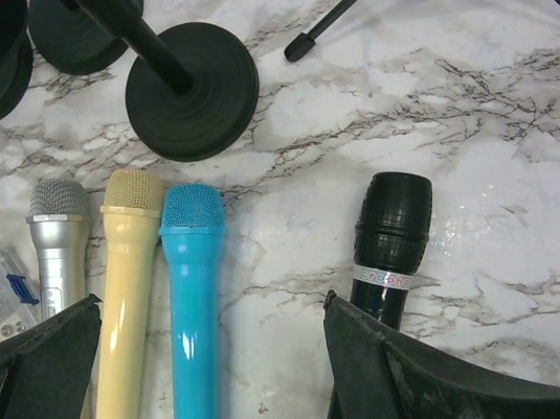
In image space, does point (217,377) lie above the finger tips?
no
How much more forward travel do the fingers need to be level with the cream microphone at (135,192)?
14.2 centimetres
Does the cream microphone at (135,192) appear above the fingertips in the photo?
yes
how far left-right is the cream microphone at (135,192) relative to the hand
left 5.9 centimetres
